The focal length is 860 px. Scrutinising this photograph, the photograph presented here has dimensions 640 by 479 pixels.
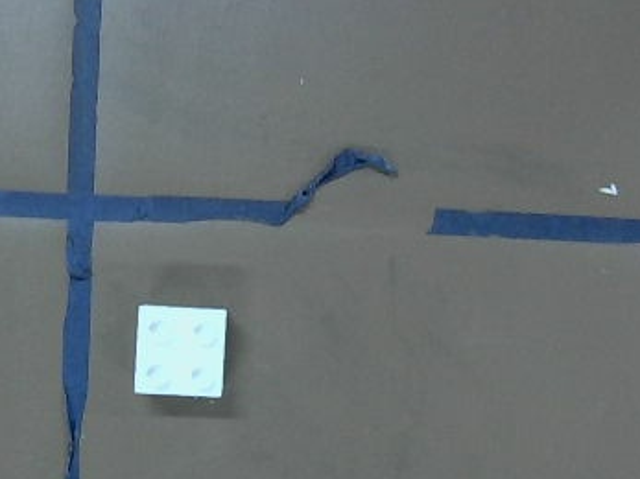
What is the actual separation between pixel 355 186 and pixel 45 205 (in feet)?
0.387

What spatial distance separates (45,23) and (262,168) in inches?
3.87

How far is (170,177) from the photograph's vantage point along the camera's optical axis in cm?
32.8

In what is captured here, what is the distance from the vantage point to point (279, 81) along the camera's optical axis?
1.094 feet

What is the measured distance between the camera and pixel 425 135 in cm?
33.6

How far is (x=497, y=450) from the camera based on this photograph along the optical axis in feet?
1.082

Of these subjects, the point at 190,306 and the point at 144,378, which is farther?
the point at 190,306

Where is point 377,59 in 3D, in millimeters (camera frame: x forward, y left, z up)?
(337, -22, 68)

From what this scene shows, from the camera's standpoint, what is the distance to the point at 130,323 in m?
0.324

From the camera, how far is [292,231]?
33.0cm

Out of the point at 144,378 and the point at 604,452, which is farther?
the point at 604,452

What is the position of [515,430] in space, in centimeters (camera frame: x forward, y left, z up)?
(33.1, -7.6, -7.4)

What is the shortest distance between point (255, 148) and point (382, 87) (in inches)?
2.12

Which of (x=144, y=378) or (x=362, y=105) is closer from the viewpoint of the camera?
(x=144, y=378)

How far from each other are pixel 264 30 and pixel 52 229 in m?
0.110

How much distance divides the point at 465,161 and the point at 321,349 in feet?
0.299

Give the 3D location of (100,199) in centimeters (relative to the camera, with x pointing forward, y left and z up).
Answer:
(32.6, 8.3, 1.5)

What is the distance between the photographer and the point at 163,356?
306 millimetres

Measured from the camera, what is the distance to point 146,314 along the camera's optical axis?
30.7 cm

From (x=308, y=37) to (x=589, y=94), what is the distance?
0.110 meters

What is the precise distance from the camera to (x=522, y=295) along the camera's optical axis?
335 millimetres
